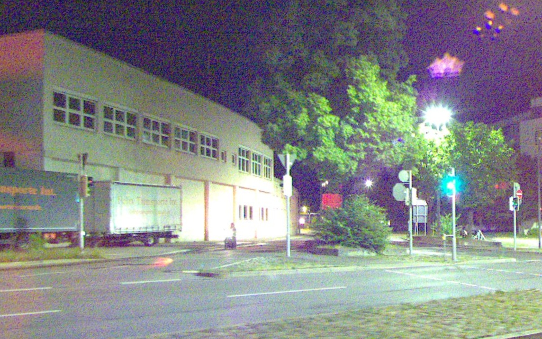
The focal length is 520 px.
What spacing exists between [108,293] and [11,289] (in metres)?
2.36

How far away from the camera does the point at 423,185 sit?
46.7 m

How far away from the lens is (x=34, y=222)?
2625cm

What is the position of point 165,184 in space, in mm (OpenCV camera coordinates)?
(-6640, 979, 34615)

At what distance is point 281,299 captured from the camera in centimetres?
942

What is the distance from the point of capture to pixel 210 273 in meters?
14.1

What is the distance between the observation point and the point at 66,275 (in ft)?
44.5

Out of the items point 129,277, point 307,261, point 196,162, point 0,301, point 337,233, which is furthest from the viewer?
point 196,162

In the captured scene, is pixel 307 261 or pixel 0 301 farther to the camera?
pixel 307 261

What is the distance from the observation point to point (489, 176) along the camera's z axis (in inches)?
1516

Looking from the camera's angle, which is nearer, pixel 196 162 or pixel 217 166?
pixel 196 162

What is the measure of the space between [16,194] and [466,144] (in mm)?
30076

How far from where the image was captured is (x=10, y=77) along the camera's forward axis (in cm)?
3178

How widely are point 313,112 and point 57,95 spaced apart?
735 inches

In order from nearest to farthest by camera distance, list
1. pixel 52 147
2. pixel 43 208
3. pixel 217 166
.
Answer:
pixel 43 208
pixel 52 147
pixel 217 166

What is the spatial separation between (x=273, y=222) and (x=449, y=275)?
2002 inches

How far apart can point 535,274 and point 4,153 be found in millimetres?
28809

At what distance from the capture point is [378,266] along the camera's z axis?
16.4 meters

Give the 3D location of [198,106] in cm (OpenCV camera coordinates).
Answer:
(-583, -494, 4493)

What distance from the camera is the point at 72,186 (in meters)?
28.2

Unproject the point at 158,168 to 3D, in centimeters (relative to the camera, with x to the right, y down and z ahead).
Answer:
(-803, 2, 3929)

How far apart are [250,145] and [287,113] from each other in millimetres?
29613

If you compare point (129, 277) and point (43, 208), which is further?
point (43, 208)
